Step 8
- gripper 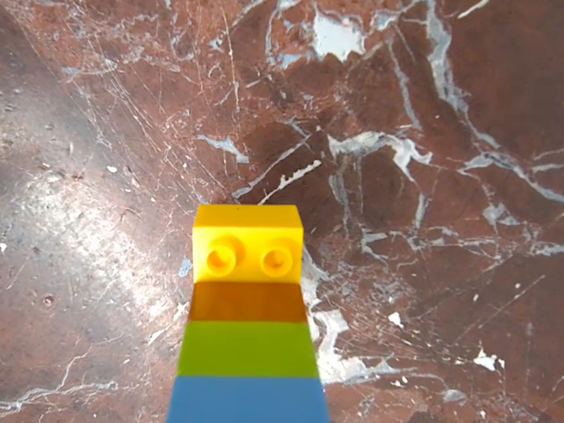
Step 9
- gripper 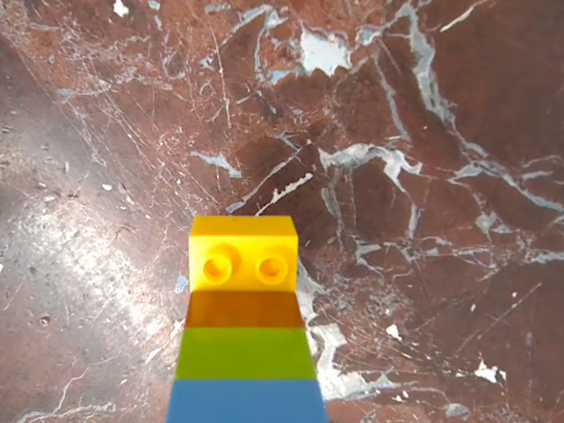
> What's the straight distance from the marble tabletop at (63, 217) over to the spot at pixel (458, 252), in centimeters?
17
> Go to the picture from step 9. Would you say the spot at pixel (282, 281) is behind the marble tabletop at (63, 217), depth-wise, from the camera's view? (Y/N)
N
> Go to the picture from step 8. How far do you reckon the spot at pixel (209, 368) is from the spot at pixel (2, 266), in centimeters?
14
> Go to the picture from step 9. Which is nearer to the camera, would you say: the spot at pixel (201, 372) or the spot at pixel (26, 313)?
spot at pixel (201, 372)
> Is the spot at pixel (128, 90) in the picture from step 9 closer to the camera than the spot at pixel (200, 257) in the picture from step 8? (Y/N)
N
